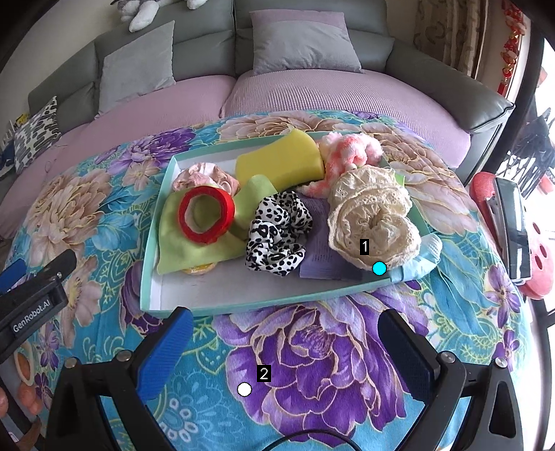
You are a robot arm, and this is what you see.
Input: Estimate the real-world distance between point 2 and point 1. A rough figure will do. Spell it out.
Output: Fourteen centimetres
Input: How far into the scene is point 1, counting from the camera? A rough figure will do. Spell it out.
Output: Fifteen centimetres
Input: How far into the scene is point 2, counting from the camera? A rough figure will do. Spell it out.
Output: Fourteen centimetres
